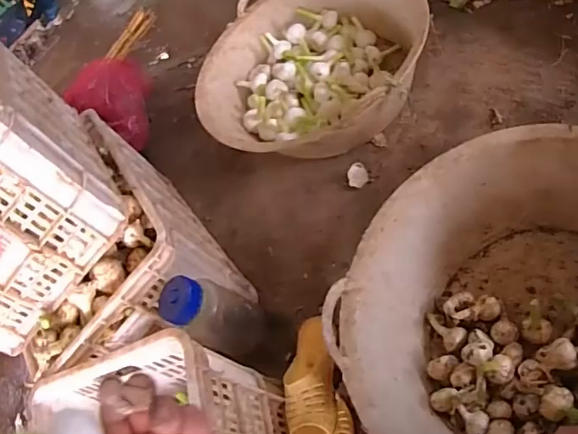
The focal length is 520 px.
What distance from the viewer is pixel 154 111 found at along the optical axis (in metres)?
1.49

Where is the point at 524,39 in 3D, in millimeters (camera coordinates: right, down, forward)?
(501, -381, 991)

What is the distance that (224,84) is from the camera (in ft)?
3.91

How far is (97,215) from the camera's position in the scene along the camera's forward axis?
0.75 metres

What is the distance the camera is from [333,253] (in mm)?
972

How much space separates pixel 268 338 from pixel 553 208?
0.51 meters

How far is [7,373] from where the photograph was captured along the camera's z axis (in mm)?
1306

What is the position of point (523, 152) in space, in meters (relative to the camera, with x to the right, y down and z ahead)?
(0.353, -0.096, 0.726)

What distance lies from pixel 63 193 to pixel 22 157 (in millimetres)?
85

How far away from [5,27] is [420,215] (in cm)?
234.3

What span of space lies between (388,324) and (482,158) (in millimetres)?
285

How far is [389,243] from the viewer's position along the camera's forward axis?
0.75 meters

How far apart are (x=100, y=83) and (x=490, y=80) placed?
90.5cm

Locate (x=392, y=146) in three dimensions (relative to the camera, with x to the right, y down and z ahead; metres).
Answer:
(0.206, -0.141, 1.017)

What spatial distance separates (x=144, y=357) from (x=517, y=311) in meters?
0.56

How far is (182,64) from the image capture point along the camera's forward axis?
164.3 cm

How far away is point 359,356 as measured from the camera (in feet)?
2.22

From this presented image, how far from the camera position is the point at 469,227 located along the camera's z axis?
0.81m
